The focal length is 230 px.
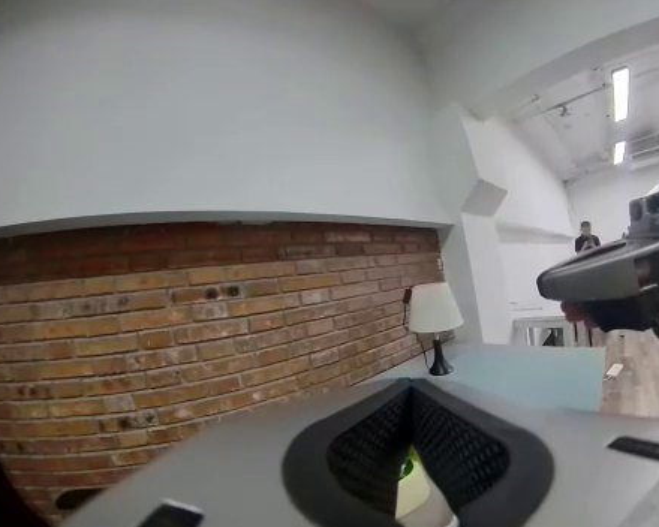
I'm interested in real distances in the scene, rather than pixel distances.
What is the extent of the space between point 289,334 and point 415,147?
3.473ft

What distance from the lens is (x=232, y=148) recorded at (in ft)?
2.24

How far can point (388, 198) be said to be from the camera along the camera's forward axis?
2.981ft

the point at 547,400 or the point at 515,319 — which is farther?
the point at 515,319

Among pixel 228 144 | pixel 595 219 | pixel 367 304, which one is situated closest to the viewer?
pixel 228 144

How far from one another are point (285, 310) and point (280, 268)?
0.15 metres

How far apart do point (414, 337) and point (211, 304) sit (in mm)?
853

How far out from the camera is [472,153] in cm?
92.6

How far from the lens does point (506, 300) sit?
109.2 centimetres

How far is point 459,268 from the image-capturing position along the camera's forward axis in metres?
1.06

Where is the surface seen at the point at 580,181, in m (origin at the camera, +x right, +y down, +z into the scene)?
(5.093, -1.863, 2.724)

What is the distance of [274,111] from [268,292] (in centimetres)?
64.0

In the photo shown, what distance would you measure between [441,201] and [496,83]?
0.75 m

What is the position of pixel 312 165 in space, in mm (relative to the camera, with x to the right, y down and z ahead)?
(-71, -344, 786)

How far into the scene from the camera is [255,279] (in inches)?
30.91

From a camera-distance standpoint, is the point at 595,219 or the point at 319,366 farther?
the point at 595,219

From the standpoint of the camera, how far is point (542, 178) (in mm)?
2327

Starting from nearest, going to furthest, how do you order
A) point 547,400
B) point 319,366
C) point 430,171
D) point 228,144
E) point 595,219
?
point 547,400, point 228,144, point 319,366, point 430,171, point 595,219

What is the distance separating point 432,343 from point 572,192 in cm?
531.0

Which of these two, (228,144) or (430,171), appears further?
(430,171)

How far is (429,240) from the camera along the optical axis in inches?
45.24

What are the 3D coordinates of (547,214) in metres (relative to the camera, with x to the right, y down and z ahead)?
(2.877, -0.712, 2.107)

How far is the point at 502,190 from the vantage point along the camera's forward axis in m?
1.02
